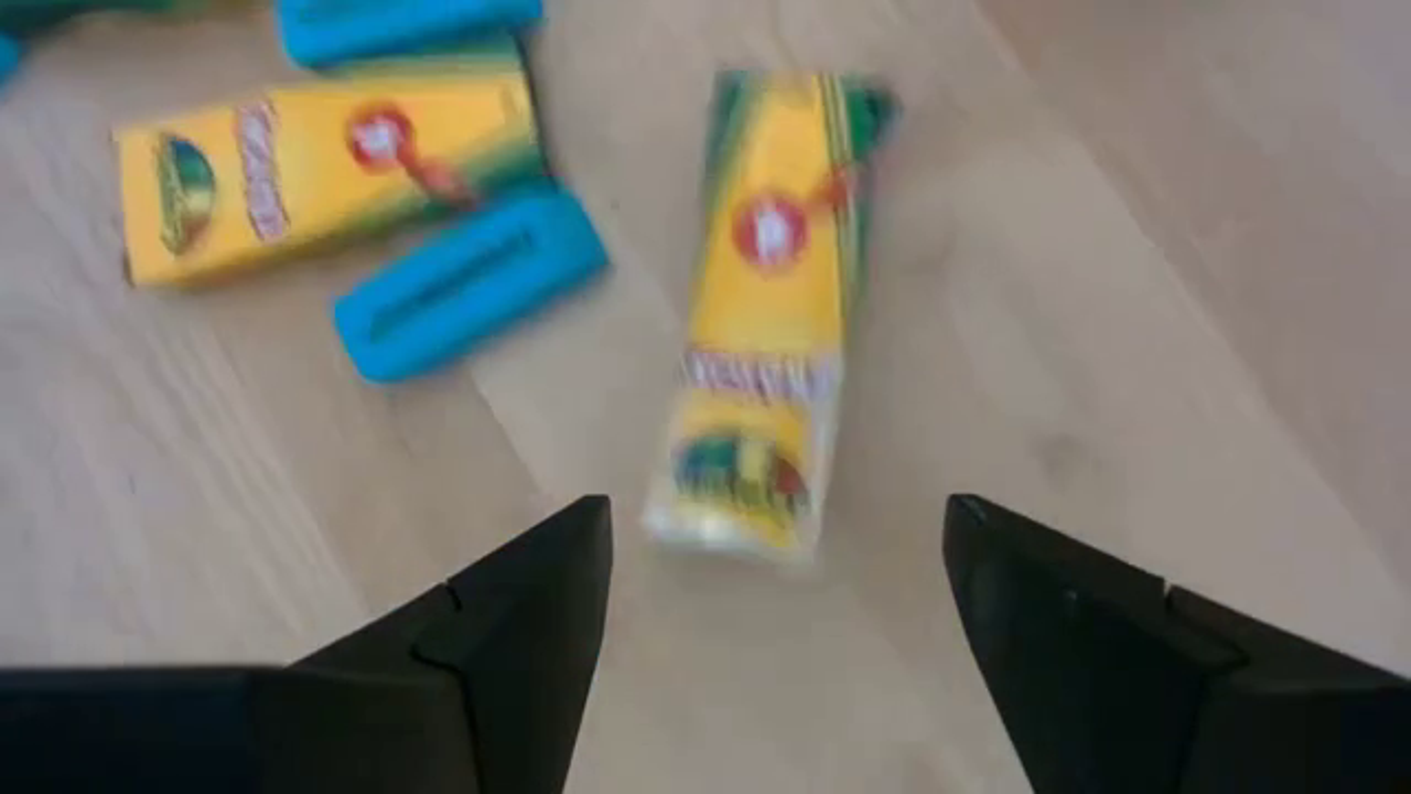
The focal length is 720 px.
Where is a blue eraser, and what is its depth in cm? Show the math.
Pixel: (521, 252)
Endpoints: (351, 354), (586, 214)
Apparent span = √((586 − 351)² + (354 − 214)²) = 274 px
Actual span ≈ 5.8 cm
Distance = focal length × actual span / apparent span = 720 × 5.8 / 274 = 15.2 cm
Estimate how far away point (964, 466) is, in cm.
15.1
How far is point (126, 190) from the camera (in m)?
0.159
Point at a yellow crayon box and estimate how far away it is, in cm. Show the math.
Pixel: (292, 168)
Endpoints: (124, 215), (532, 104)
Apparent span = √((532 − 124)² + (215 − 104)²) = 423 px
Actual span ≈ 9.6 cm
Distance = focal length × actual span / apparent span = 720 × 9.6 / 423 = 16.3 cm
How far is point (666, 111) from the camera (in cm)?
16.2
